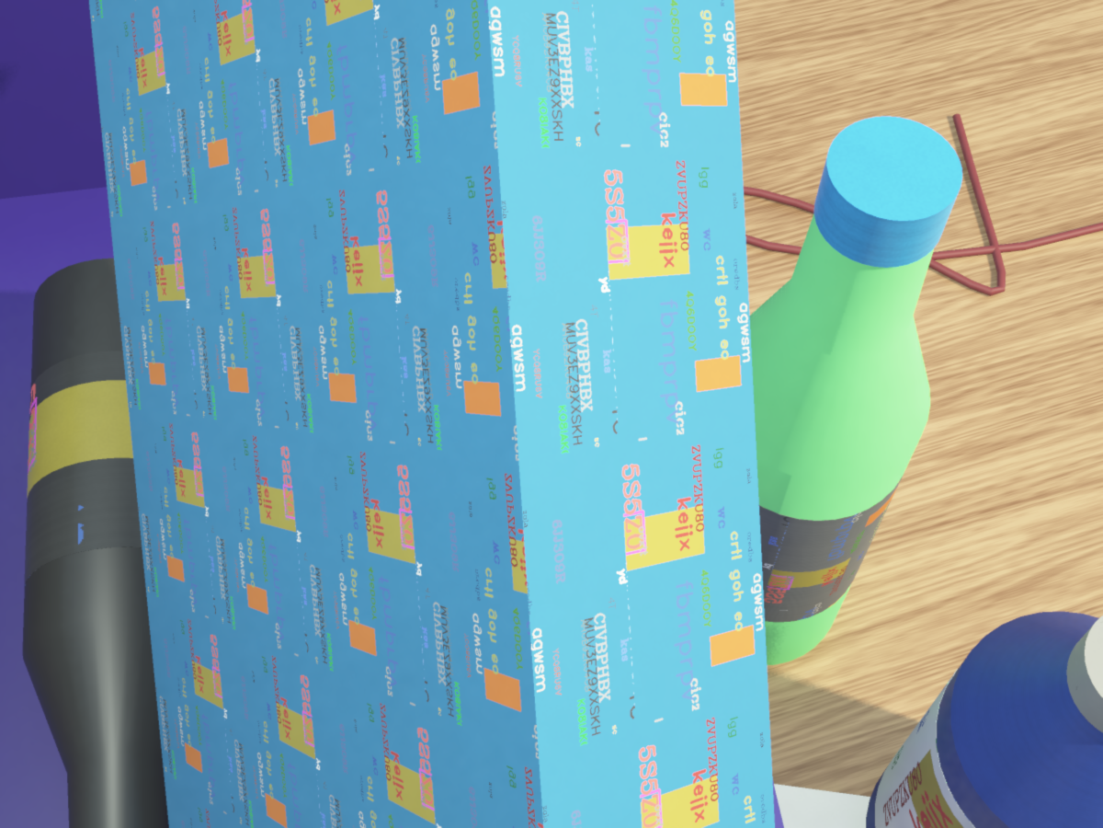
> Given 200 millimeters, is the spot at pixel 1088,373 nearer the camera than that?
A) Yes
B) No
B)
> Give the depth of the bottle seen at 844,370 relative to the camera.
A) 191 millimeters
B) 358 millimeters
B)
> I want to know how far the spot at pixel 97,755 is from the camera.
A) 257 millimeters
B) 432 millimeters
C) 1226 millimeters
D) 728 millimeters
B)
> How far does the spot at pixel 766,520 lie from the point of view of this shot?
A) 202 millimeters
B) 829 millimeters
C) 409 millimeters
C)
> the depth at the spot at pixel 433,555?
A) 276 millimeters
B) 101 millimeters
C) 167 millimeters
A)
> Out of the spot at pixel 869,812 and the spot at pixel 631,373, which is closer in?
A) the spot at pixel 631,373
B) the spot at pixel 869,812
A)
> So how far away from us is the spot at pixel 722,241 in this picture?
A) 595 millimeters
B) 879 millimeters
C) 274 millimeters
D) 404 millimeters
C)
